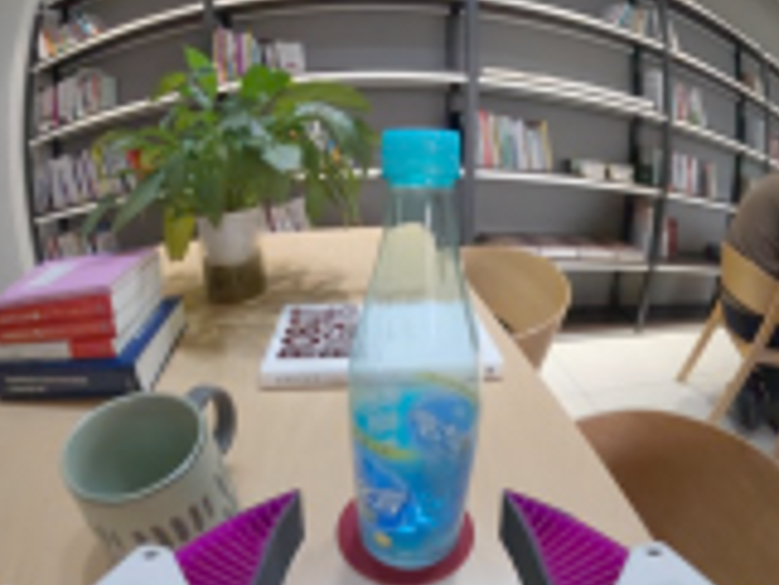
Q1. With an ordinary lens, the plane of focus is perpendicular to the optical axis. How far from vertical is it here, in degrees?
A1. ~21°

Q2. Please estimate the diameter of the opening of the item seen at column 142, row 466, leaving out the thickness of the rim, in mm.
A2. ~89 mm

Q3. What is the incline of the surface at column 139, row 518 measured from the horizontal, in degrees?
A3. ~87°

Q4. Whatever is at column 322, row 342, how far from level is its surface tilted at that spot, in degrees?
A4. ~1°

